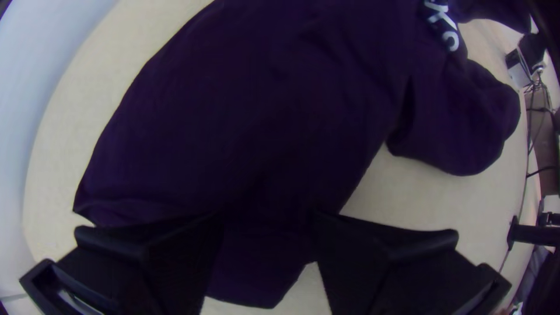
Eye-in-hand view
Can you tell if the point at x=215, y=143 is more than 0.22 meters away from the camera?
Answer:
Nope.
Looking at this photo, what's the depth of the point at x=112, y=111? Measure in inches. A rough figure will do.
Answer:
6 inches.
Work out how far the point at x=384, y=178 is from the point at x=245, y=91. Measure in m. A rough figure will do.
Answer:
0.12 meters.
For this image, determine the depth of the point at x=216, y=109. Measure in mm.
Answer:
129 millimeters.
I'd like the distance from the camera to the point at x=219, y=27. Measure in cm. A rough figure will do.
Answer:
14 centimeters.
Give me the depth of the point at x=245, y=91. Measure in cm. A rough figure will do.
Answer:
13 centimeters.
